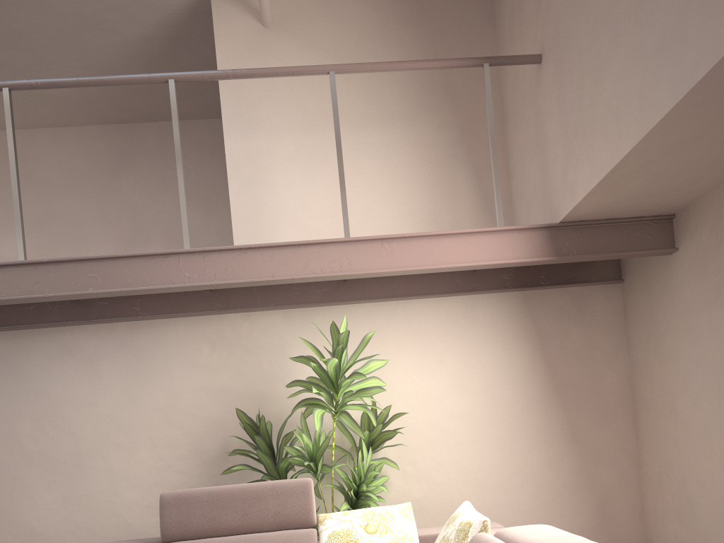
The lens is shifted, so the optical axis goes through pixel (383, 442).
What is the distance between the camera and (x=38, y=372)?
4.11 meters

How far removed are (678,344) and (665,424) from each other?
20.3 inches

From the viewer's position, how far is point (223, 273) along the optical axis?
3497mm

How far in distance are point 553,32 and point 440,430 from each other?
2.35 m

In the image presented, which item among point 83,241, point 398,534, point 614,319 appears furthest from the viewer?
point 83,241

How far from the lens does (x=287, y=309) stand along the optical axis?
4222 millimetres

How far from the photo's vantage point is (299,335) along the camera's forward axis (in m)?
4.23

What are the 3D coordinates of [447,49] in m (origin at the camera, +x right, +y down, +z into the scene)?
(0.44, -2.71, 4.41)

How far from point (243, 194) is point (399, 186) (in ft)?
3.45

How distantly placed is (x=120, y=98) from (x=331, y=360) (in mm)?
3831

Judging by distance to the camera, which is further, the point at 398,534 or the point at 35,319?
the point at 35,319

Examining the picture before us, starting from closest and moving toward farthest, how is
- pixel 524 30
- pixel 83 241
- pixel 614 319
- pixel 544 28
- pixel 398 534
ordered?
pixel 398 534
pixel 544 28
pixel 524 30
pixel 614 319
pixel 83 241

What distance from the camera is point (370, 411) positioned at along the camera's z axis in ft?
12.5

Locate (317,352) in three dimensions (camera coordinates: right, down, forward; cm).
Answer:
(-37, -51, 359)

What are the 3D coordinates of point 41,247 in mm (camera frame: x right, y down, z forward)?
(-3135, -1792, 5869)

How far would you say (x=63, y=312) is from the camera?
4105 millimetres

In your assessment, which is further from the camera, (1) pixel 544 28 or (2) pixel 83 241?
(2) pixel 83 241

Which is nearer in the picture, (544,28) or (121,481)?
(544,28)

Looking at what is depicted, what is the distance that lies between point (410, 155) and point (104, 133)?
10.8 ft

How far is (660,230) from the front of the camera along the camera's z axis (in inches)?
145

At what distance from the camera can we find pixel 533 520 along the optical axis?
14.2 feet

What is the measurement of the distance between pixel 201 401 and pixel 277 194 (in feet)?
4.88

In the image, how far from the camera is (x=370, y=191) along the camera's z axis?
4.37m
